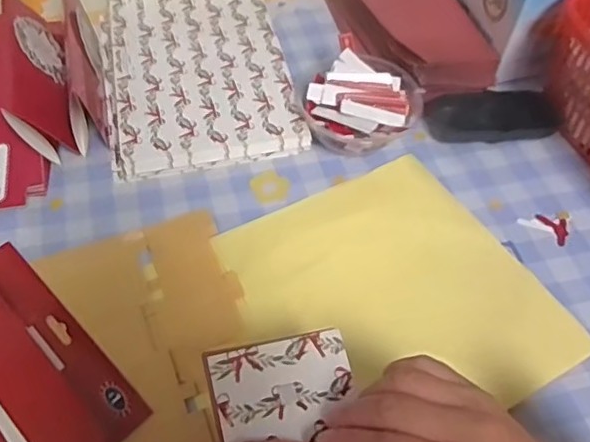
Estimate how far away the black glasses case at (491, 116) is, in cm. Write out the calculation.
Opposite edges: (423, 117), (557, 116)
Actual size ~ 13.0 cm
Apparent size = sqrt((557 - 423)**2 + (117 - 116)**2) = 134 px
Focal length ~ 580 px
Depth = focal length * actual size / apparent size = 580 * 13.0 / 134 = 56.3 cm
